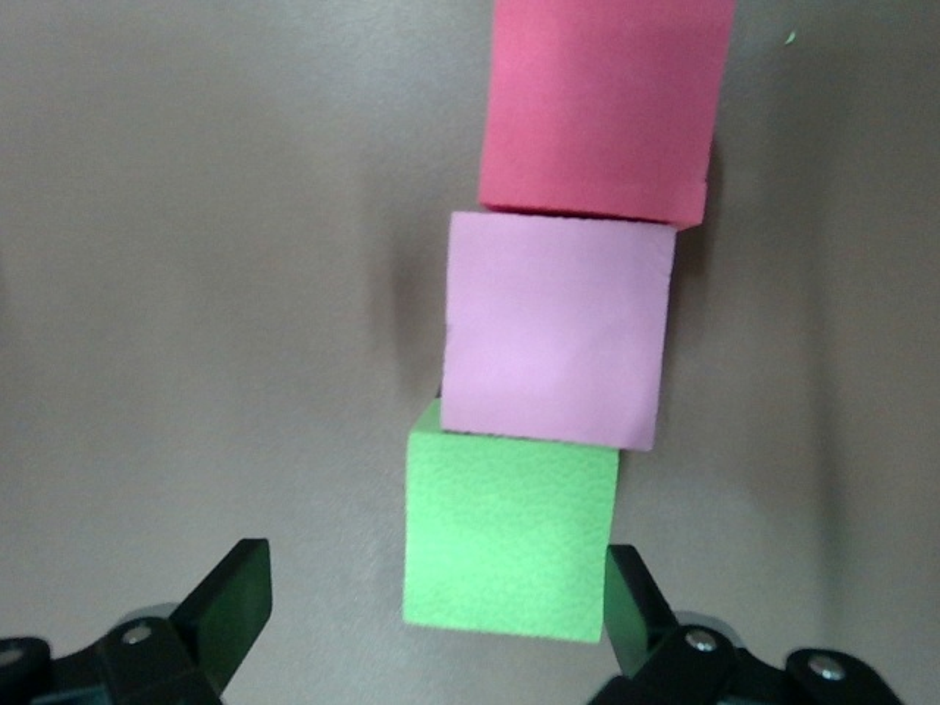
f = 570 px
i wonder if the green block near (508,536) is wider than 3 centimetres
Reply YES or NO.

YES

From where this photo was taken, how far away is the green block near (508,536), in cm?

16.5 centimetres

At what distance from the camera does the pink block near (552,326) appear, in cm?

15.7 centimetres

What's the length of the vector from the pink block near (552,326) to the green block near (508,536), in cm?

6.2 centimetres

